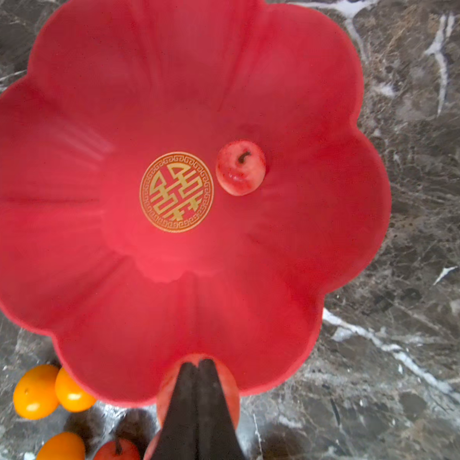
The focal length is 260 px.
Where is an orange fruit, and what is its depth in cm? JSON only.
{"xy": [36, 401], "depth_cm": 18.0}
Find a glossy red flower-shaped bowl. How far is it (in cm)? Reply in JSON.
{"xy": [148, 267], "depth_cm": 20.2}
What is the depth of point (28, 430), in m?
0.209
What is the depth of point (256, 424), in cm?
18.4
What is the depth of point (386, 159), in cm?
18.6
